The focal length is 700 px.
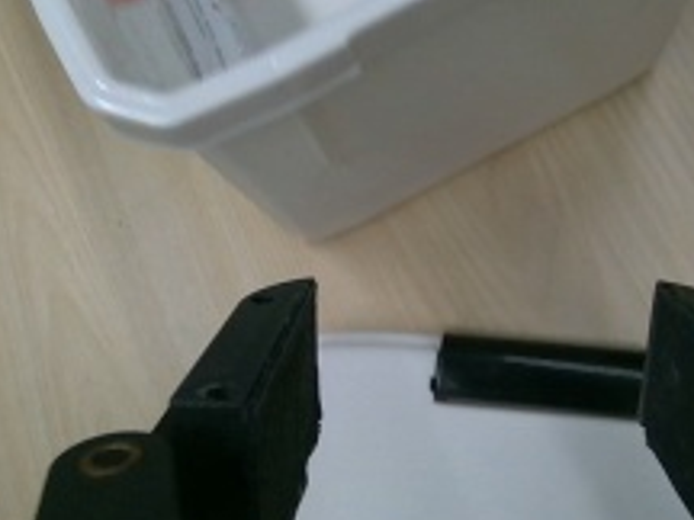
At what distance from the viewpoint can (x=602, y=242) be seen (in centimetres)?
24.7

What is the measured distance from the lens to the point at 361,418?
22.1cm

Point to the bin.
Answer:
[377,72]

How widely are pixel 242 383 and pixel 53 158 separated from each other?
253mm

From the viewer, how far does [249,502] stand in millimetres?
73

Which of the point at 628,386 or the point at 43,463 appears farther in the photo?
the point at 43,463

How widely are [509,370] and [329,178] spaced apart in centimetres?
8.1

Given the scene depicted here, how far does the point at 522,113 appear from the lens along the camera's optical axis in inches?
9.24

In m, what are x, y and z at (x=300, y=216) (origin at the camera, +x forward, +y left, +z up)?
(0.234, 0.015, 0.014)

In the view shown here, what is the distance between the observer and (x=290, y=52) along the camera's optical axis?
135mm

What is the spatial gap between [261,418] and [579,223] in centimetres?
20.2

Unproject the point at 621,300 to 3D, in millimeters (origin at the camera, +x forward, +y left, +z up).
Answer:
(241, -98, -14)

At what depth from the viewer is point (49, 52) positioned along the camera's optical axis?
1.024 feet

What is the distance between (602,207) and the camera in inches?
9.86

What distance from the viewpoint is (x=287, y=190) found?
0.210m

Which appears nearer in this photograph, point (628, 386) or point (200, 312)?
point (628, 386)

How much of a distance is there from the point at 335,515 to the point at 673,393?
0.489 ft

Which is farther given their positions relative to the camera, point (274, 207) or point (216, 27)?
point (216, 27)
